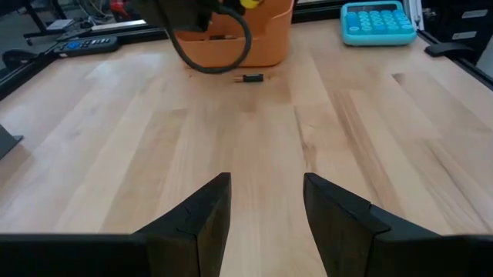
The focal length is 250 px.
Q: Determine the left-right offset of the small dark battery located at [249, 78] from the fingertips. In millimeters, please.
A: Left by 10mm
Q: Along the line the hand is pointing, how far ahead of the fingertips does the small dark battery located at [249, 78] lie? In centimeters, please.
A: Approx. 29.6cm
